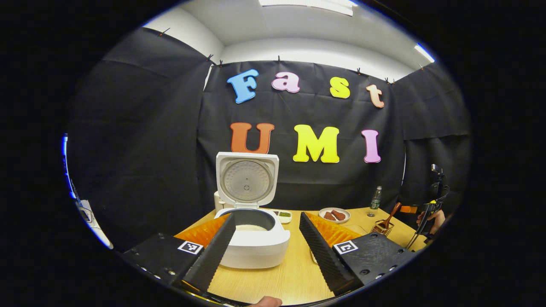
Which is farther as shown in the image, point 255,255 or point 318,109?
point 318,109

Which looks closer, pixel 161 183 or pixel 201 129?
pixel 161 183

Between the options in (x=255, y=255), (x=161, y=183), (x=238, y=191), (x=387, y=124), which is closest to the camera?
(x=255, y=255)

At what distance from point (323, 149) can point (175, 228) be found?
4.182ft

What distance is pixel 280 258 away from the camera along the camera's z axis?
27.5 cm

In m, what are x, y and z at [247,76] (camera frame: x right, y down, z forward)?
(-0.215, -0.746, 0.951)

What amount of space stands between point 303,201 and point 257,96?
960 mm

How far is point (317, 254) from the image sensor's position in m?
0.08

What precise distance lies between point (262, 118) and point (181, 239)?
38.14 inches

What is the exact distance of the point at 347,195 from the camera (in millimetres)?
894

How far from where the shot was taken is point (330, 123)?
0.94 metres

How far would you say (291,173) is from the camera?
94.2cm

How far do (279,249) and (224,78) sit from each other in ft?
4.29

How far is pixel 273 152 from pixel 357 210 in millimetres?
768

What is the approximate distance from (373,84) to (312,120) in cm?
84.0

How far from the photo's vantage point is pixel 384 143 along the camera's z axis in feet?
2.85

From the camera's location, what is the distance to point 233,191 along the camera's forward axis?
19.66 inches

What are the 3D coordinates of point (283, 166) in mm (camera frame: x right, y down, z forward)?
(77, 85, 948)

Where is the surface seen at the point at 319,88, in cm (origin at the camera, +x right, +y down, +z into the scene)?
(37.9, -61.0, 93.3)

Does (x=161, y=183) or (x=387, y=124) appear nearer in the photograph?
(x=161, y=183)

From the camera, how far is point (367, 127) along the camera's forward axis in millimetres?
895

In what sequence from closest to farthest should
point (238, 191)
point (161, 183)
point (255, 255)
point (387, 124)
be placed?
point (255, 255) < point (238, 191) < point (161, 183) < point (387, 124)

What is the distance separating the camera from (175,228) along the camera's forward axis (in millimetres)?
647
